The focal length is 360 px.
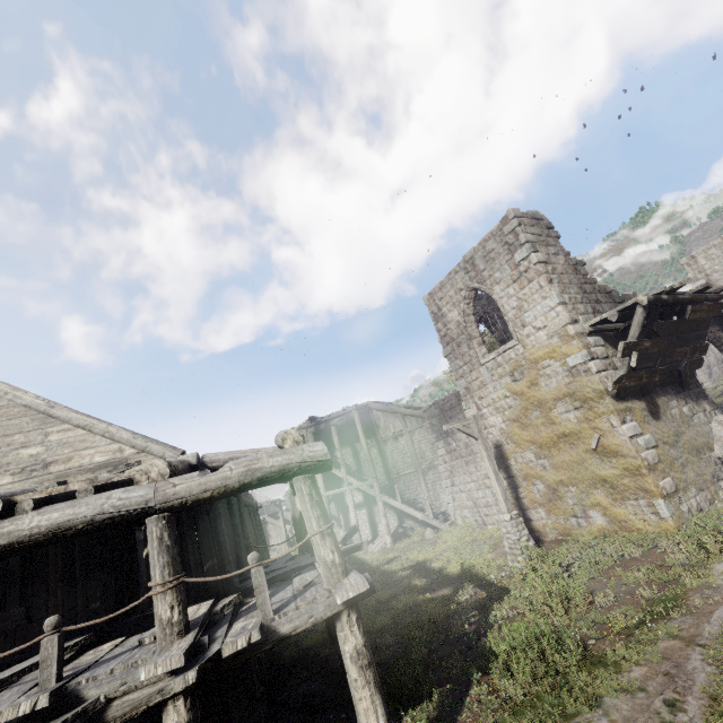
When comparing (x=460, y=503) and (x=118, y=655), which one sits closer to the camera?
(x=118, y=655)

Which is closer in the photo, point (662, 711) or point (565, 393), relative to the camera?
point (662, 711)

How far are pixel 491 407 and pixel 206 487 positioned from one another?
12.0m

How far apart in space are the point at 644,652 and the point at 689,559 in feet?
13.4

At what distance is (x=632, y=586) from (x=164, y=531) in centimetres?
985

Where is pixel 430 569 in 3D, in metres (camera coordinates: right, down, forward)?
(3.02, 9.06, 15.71)

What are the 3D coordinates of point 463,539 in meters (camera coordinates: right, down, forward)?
(5.03, 8.76, 17.80)

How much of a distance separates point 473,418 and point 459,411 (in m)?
4.98

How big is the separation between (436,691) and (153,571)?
5.97m

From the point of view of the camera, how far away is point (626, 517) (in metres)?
10.8

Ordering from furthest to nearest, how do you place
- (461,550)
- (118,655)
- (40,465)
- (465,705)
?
(461,550) > (40,465) > (465,705) > (118,655)

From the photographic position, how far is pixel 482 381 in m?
15.3

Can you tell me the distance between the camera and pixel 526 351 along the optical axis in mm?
13250

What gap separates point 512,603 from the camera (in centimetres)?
997

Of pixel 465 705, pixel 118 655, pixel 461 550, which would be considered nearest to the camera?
pixel 118 655

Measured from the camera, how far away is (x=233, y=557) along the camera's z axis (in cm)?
905

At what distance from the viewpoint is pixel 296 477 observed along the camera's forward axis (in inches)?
255

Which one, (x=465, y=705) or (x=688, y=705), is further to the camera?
(x=465, y=705)

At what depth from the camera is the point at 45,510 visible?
562 centimetres

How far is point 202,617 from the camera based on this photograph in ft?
18.8

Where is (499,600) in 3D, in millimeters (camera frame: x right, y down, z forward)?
(3888, 6713, 10156)

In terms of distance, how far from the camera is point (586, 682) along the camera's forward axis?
543 cm

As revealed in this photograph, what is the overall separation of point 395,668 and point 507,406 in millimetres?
9544
